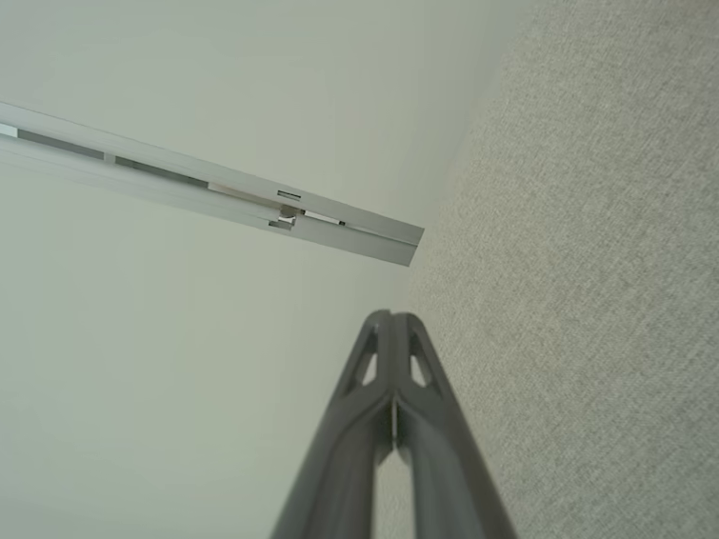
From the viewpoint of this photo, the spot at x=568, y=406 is 0.194 m away.
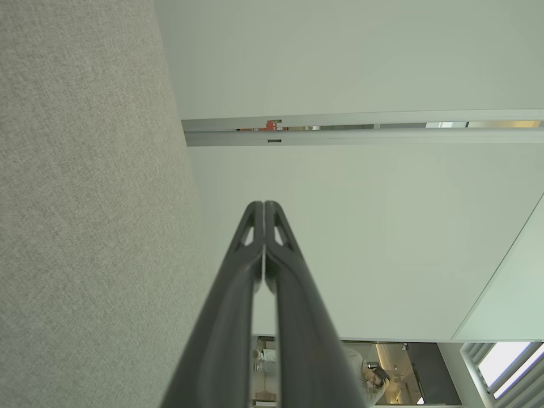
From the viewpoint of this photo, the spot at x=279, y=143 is 0.716 m away.
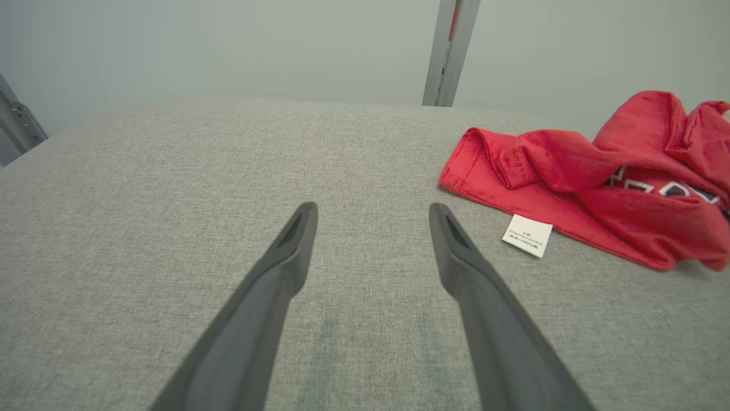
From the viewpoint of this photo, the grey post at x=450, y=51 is 0.586 m away.
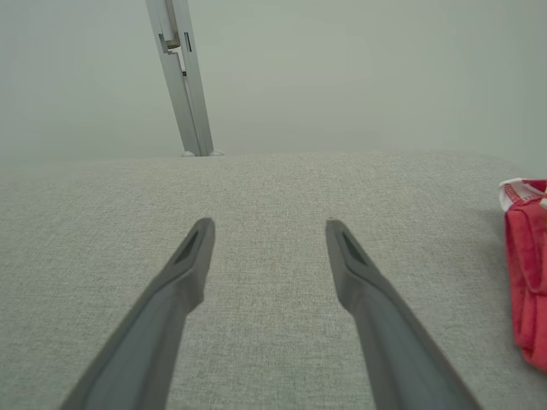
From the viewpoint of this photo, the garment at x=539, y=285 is 0.169 m away.
